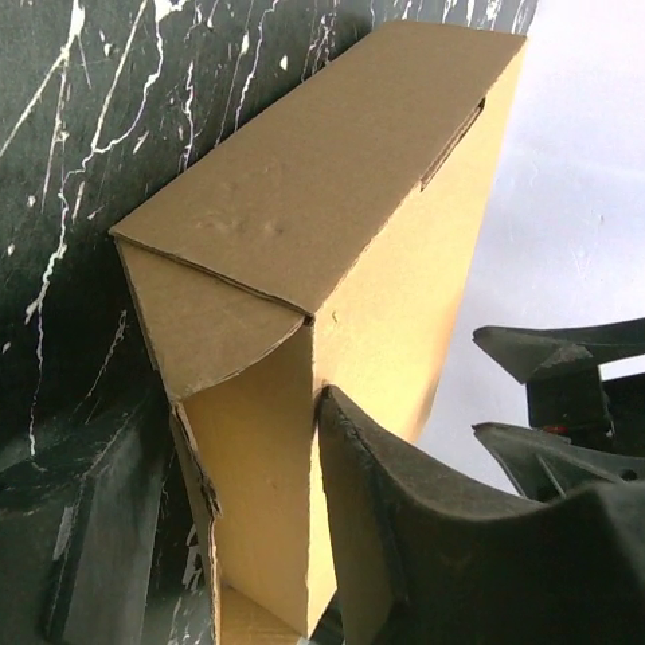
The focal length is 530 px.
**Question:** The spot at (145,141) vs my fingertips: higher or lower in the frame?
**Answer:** higher

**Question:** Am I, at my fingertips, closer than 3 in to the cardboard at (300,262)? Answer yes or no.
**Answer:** yes

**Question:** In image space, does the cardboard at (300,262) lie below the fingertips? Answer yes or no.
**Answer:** no

